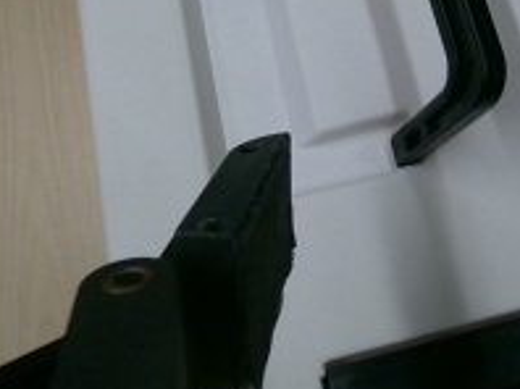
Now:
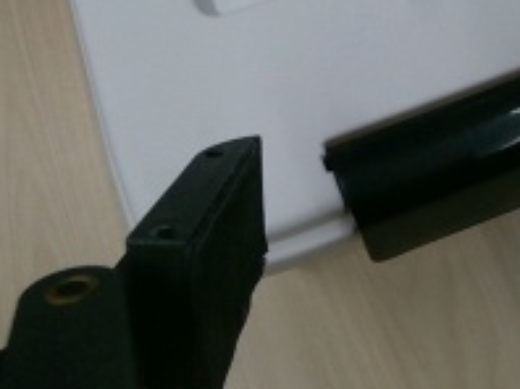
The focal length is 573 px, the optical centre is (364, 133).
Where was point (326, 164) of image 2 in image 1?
[325, 385]
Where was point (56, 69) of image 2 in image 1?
[78, 136]
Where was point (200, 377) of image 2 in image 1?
on the gripper
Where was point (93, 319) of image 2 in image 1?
on the gripper
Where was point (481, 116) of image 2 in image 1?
[482, 355]
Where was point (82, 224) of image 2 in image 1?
hidden
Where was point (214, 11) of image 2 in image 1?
hidden
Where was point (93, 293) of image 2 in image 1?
on the gripper
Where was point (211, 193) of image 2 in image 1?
on the gripper
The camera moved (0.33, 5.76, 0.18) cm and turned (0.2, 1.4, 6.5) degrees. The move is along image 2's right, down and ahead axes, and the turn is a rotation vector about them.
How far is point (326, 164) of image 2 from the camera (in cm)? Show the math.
Match in image 1: (325, 385)
Lens distortion: small
Without the rotation = (325, 385) rotated by (-0.2, -1.4, -6.5) degrees = (340, 391)
Parallax in y = 391 - 164 = 227 px
Pixels from centre = 391 - 133 = 258 px
Depth = (focal length * move down - pixels from centre * move ahead) / parallax = (573 * 5.76 - 258 * 0.18) / 227 = (3300.48 - 46.44) / 227 = 3254.04 / 227 = 14.3 cm
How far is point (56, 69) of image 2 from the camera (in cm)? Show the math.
Match in image 1: (78, 136)
Lens distortion: small
Without the rotation = (78, 136) rotated by (-0.2, -1.4, -6.5) degrees = (63, 172)
Parallax in y = 172 - 69 = 103 px
Pixels from centre = 172 - 133 = 39 px
Depth = (focal length * move down - pixels from centre * move ahead) / parallax = (573 * 5.76 - 39 * 0.18) / 103 = (3300.48 - 7.02) / 103 = 3293.46 / 103 = 32.0 cm
